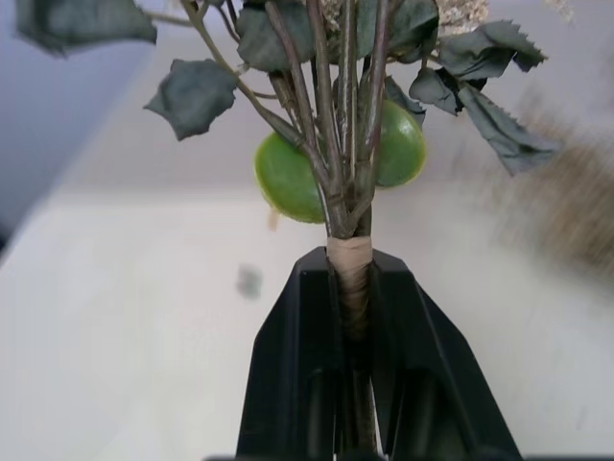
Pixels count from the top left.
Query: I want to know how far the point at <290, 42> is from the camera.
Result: 8.6 cm.
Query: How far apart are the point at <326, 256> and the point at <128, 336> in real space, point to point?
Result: 23.7 cm.
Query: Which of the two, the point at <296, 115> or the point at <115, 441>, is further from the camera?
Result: The point at <115, 441>.
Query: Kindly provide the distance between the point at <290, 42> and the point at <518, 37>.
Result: 5.8 cm.
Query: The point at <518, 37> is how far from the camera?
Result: 9.4 cm.
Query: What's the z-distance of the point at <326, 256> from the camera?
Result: 8.6 cm.
